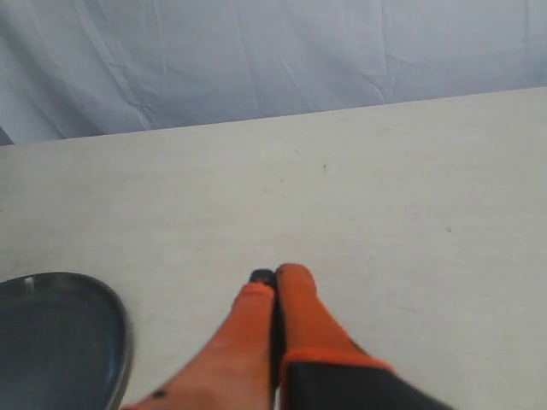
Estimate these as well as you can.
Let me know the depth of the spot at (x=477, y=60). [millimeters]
About 705mm.
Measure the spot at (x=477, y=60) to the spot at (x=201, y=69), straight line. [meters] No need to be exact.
About 0.48m.
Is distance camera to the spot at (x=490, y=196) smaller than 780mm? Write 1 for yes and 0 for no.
1
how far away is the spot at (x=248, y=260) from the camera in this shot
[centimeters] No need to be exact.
About 41cm.
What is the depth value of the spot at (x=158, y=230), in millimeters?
About 486mm.
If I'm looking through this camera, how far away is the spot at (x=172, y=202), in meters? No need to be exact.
About 0.53m.
